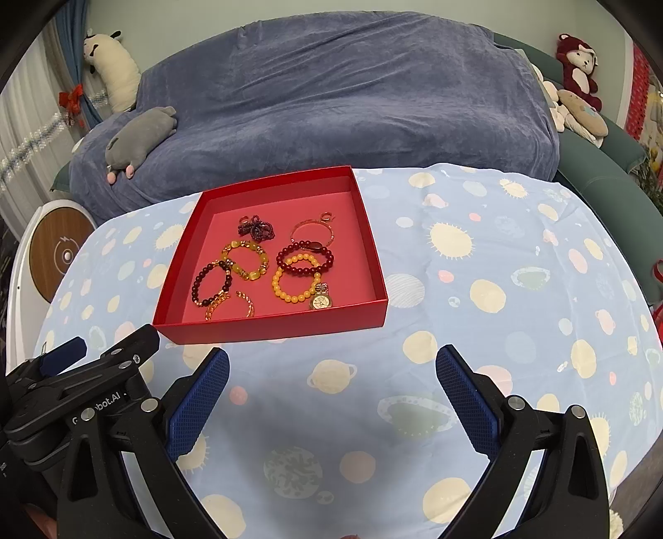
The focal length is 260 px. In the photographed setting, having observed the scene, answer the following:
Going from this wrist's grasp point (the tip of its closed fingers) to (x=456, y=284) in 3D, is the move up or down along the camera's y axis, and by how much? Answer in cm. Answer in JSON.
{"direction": "up", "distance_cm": 3.0}

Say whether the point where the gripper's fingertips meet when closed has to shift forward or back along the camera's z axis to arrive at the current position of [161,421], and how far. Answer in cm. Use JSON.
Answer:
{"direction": "back", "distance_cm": 7.4}

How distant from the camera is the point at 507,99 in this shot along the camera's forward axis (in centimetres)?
74.5

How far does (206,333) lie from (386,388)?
0.597 ft

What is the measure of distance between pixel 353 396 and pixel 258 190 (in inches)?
12.67

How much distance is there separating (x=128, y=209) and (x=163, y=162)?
27.0 centimetres

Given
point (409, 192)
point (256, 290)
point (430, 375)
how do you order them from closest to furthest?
1. point (430, 375)
2. point (256, 290)
3. point (409, 192)

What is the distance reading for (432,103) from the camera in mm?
803

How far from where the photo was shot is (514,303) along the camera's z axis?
0.807 ft

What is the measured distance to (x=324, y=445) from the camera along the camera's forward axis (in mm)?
186

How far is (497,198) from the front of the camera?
0.365 metres

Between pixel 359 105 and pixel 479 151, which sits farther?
pixel 359 105

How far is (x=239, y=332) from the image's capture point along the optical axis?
0.234 meters

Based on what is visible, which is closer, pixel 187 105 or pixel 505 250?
pixel 505 250

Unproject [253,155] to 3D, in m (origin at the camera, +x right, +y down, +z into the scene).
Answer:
(-0.269, -0.417, 0.769)

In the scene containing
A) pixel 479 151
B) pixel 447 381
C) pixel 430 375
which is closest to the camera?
pixel 447 381

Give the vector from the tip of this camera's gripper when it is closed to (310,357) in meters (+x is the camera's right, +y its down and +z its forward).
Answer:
(-0.022, 0.038, 0.109)

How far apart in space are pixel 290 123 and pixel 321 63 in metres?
0.448

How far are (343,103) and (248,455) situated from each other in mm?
1077

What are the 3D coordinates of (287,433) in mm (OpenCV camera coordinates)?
(-40, 135, 195)

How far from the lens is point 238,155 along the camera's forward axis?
76.6 centimetres

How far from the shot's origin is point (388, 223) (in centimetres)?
34.4

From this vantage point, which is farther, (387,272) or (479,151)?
(479,151)

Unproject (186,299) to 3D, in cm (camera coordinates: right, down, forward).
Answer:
(-18.7, 2.5, 29.1)

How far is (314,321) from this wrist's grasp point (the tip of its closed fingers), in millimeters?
100

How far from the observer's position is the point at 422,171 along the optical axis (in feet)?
1.386

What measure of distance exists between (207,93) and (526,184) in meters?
1.400
